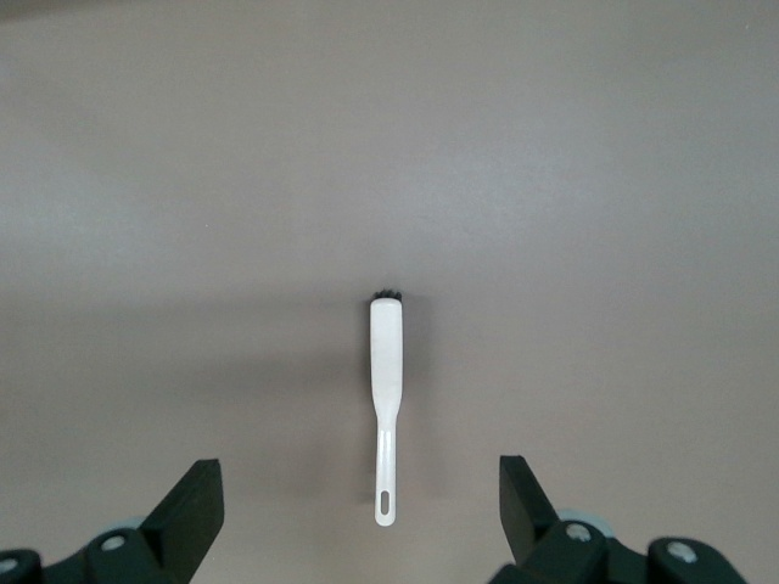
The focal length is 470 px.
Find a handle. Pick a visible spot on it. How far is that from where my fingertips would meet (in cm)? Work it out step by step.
Where the fingertips would meet: at (361, 465), depth ≈ 16.4 cm
Handle: at (385, 441), depth ≈ 59.7 cm
Forward = object depth − fingertip depth = 59.7 − 16.4 = 43.3 cm
Right of the fingertips ≈ 0.1 cm
Down from the fingertips ≈ 12.7 cm
Distance = √(forward² + right² + down²) = √(43.3² + 0.1² + 12.7²) = 45.1 cm
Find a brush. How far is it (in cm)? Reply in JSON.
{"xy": [385, 307], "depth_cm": 57.8}
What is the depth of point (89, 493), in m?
0.671
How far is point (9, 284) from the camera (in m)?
0.637
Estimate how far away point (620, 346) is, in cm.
61.7
